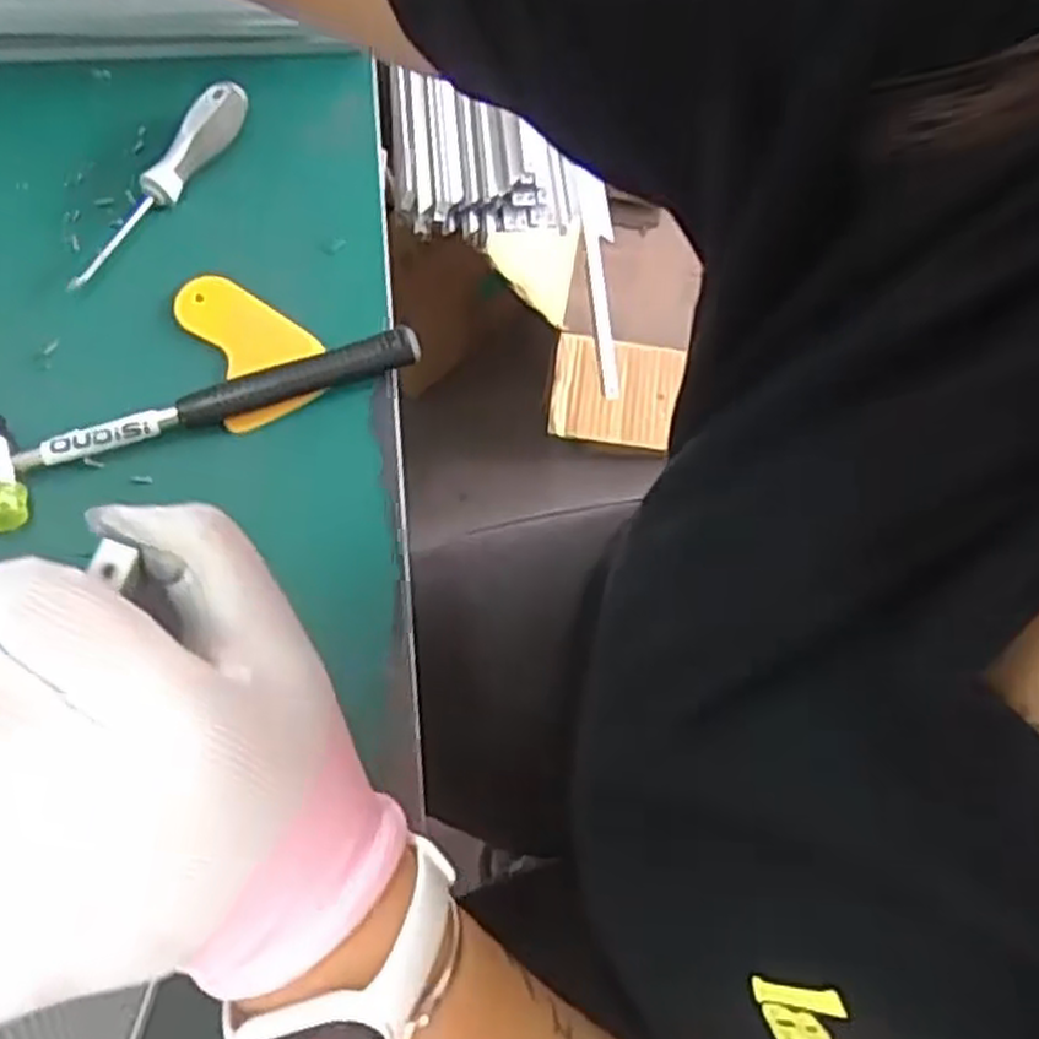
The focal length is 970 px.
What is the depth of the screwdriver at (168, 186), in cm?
58.4
